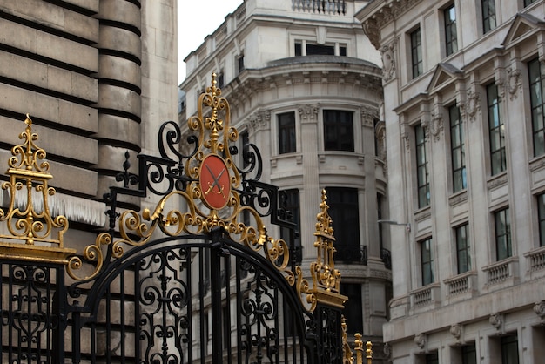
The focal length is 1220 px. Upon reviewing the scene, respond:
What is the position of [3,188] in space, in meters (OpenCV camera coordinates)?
(-2.65, 0.06, 11.98)

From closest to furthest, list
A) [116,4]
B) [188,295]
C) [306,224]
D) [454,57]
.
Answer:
1. [188,295]
2. [116,4]
3. [454,57]
4. [306,224]

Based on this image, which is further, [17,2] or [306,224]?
[306,224]

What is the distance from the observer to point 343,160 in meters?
55.5

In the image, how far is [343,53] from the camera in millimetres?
58562

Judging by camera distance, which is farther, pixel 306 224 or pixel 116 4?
pixel 306 224

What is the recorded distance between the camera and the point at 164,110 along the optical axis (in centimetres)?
1711

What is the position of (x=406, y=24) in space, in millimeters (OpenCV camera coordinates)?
(5068, -5959, 46094)

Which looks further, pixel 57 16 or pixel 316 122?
pixel 316 122

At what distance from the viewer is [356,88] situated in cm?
5609

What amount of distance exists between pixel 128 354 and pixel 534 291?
2364 centimetres

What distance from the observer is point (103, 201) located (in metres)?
15.4

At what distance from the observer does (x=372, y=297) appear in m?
53.3

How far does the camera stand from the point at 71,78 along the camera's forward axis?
1542 centimetres

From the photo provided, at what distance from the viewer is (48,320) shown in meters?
12.2

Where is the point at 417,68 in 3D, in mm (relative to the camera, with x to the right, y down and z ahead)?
(5441, -4265, 45625)

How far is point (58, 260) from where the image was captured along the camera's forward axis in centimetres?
1233

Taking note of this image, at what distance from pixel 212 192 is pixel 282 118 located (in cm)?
4210

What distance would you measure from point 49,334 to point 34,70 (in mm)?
4093

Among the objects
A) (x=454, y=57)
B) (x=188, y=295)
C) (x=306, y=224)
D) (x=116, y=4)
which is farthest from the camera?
(x=306, y=224)

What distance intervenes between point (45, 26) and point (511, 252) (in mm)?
25858

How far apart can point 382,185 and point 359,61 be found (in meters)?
5.83

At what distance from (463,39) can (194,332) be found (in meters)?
20.2
